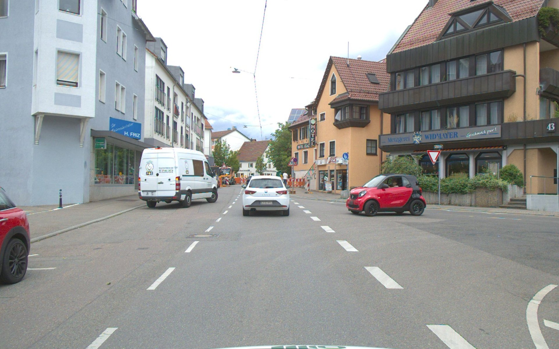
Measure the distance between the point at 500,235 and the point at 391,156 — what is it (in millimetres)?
21739

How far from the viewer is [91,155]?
22942 millimetres

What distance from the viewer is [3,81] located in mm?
21996

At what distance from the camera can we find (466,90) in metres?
28.5

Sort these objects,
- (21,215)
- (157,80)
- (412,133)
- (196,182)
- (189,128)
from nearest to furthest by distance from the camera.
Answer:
(21,215) < (196,182) < (412,133) < (157,80) < (189,128)

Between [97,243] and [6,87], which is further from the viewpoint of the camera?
[6,87]

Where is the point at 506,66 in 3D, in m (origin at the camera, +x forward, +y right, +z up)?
(27.32, 12.90, 5.85)

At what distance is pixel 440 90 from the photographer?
29.9 m

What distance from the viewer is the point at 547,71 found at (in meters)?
26.0

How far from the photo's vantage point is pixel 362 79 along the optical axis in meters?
41.7

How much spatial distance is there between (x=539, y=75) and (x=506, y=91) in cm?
186

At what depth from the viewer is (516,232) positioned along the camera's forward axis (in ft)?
40.7

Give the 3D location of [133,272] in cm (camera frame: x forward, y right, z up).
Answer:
(753, -242, -153)

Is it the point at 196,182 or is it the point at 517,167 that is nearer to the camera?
the point at 196,182

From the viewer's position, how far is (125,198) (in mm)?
27073

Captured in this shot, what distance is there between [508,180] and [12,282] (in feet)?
75.7

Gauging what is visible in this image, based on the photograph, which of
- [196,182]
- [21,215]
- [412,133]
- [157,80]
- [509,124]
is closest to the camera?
[21,215]

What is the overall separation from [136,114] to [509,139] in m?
23.2

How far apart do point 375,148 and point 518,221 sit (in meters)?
25.8

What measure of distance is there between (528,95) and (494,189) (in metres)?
6.40

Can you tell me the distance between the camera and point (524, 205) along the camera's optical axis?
22581 millimetres

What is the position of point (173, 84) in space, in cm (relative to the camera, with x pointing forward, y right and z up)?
(5039, -1185, 891)

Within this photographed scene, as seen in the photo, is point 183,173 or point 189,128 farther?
point 189,128
